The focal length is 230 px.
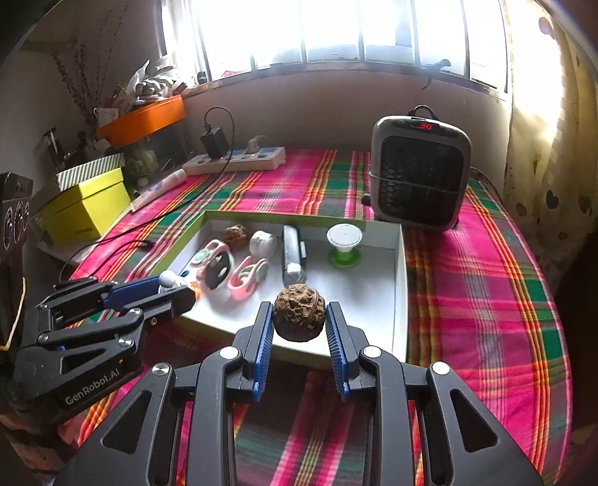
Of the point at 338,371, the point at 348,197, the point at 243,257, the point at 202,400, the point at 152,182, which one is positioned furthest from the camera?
the point at 152,182

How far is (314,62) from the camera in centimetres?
41.6

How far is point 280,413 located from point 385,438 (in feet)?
0.404

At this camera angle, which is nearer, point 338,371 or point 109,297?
point 338,371

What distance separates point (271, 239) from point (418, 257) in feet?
0.532

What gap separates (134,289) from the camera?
0.431 ft

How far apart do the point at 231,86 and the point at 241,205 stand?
40.8cm

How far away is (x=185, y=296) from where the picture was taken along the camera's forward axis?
0.446ft

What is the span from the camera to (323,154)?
48.1 centimetres

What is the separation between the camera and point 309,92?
46.3 centimetres

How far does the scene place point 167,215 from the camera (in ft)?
1.196

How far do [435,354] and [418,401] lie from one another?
115mm

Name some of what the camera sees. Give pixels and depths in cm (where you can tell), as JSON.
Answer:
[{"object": "yellow box", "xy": [86, 209]}, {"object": "brown wrinkled walnut", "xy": [298, 317], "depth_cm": 10.7}]

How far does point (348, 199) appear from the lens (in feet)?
1.073

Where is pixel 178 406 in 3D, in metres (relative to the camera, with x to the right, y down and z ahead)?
(-0.043, 0.056, 0.061)

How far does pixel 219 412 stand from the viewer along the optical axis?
0.051m

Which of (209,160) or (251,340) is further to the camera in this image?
(209,160)

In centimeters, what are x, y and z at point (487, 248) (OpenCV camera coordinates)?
(24.9, -0.3, 22.5)
